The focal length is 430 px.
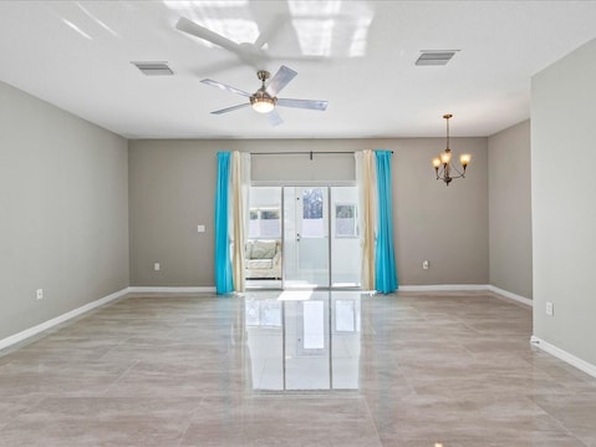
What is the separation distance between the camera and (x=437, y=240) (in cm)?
748

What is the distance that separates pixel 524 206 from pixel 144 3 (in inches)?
225

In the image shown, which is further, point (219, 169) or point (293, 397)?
point (219, 169)

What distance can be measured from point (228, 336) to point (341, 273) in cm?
338

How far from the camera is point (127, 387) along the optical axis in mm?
3297

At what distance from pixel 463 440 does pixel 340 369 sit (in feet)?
4.28

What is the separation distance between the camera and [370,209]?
729 centimetres

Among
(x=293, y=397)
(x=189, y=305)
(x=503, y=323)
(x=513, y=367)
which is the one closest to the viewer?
(x=293, y=397)

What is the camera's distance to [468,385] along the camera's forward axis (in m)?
3.30

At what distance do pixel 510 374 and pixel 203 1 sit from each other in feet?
12.0

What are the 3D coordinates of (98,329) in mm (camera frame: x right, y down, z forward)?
(-2369, 1259, 5070)

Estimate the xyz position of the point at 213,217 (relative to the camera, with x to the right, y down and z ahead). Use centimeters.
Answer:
(-149, -11, 750)

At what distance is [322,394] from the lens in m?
3.13

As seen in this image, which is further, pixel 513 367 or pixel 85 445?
pixel 513 367

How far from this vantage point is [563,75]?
381 cm

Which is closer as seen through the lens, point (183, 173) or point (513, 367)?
point (513, 367)

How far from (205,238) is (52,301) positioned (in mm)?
2749

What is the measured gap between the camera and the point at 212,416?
110 inches

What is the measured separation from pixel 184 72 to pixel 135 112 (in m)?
1.82

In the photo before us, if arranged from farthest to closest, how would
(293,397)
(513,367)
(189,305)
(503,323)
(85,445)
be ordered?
(189,305) → (503,323) → (513,367) → (293,397) → (85,445)

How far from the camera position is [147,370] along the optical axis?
145 inches

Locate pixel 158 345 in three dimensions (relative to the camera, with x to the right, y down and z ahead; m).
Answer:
(-1.44, 1.26, 4.41)

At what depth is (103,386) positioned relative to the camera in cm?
333
